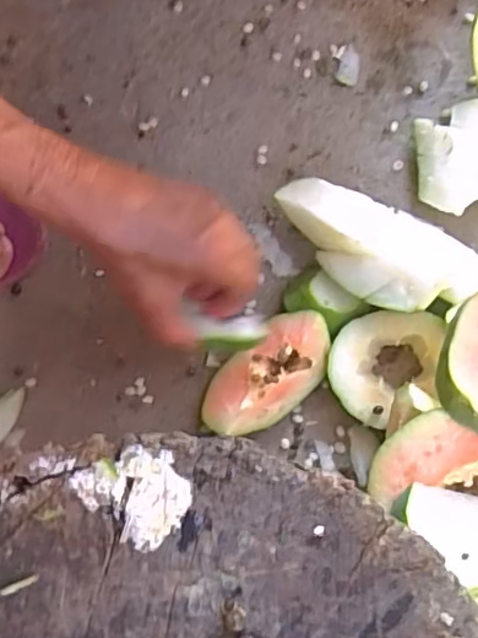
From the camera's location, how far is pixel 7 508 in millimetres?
240

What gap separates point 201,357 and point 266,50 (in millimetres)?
244

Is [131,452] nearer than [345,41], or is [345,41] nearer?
[131,452]

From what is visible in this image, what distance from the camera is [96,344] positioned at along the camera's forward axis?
463 mm

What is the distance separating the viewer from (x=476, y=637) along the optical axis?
0.228 metres

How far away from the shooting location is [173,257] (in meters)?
0.351

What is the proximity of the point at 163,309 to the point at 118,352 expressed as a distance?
0.101 metres

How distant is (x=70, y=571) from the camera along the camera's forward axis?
23.4cm

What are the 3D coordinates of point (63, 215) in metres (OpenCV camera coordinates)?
(-0.082, -0.049, 0.343)

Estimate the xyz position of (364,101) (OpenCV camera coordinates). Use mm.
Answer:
(93, -159, 503)

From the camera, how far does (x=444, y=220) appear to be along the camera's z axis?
451mm

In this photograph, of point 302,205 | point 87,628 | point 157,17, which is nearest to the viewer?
point 87,628

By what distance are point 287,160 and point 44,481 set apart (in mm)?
316

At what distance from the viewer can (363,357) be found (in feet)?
1.404

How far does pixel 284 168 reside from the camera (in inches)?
19.31

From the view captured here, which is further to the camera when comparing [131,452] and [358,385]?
[358,385]

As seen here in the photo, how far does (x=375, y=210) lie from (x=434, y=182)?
0.058 metres

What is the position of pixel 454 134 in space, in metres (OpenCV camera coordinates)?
(0.148, -0.127, 0.466)

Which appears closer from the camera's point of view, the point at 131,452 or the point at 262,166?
the point at 131,452

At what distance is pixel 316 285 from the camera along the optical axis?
43.8 centimetres

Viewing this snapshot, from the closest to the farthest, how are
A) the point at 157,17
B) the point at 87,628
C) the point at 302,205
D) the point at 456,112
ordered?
the point at 87,628 → the point at 302,205 → the point at 456,112 → the point at 157,17

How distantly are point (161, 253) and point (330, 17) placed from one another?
27.6 cm

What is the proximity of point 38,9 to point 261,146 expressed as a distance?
210mm
